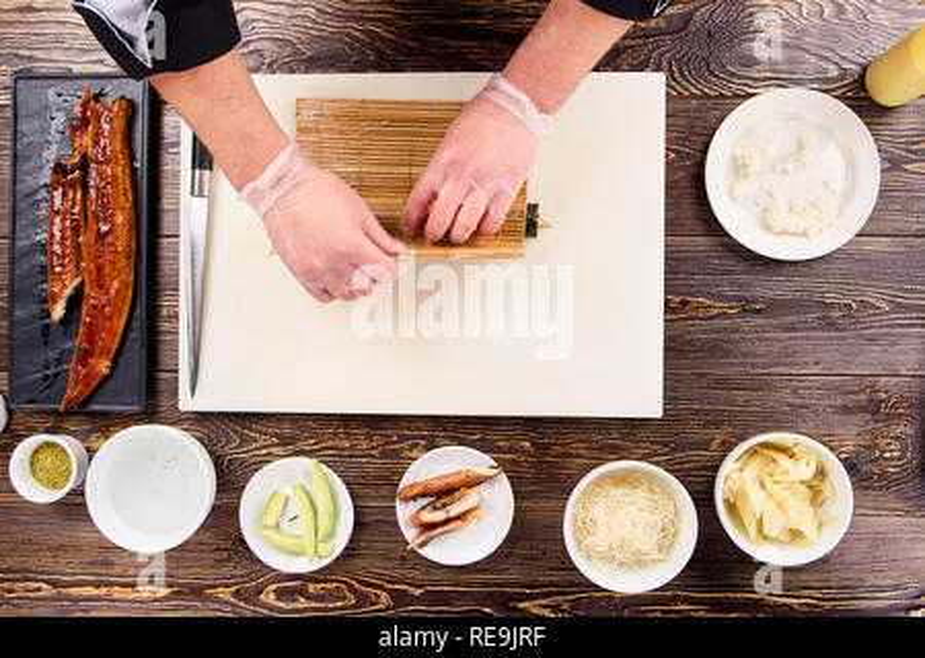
How broad is the white ceramic plate at x=831, y=155?
Answer:
18.4 centimeters
Any idea how wide the small white bowl at x=831, y=506 is?
Answer:
14.2 centimeters
Can you tell how far the transparent plastic glove at x=477, y=165 is from the camera?
Answer:
101.0 centimeters
In this picture, how far from the camera is the bamboo sushi mat?
Answer:
106.6 centimeters
Planning a pinch grasp: is the bowl of pickled ginger at x=784, y=498 narrower than the 27 centimeters finger gap?
Answer:
yes
Depth of the small white bowl at x=831, y=506 from the viewer?
Answer:
106.5 centimeters
